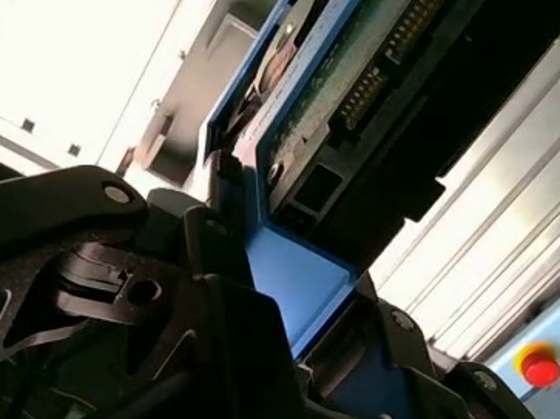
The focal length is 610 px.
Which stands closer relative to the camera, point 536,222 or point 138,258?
point 138,258

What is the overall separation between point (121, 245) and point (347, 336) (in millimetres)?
54

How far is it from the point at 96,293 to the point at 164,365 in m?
0.021

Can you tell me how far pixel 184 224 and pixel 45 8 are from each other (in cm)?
36.8

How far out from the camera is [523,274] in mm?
537

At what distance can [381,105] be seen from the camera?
12.4 cm

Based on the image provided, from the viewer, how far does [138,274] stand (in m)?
0.107

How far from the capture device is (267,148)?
0.159m

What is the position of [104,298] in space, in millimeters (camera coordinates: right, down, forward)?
(-31, 16, 106)

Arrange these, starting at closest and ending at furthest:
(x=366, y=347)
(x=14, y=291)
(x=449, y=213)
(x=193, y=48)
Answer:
(x=14, y=291) → (x=366, y=347) → (x=193, y=48) → (x=449, y=213)

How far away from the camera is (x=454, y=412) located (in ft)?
0.326

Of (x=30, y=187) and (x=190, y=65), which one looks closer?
(x=30, y=187)

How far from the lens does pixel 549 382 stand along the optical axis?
52.0 centimetres

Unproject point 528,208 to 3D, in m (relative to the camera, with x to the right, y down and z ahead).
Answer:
(0.198, 0.001, 0.511)

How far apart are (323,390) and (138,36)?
36.6cm

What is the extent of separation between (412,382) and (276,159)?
67mm

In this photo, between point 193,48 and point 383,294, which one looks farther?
point 383,294

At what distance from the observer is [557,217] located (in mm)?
516

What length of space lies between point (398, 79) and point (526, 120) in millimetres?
394

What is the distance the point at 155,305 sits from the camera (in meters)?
0.110

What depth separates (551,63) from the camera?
46.2 cm

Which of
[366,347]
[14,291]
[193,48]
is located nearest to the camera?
[14,291]

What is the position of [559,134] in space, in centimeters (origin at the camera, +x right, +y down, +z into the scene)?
(20.9, -5.5, 48.5)
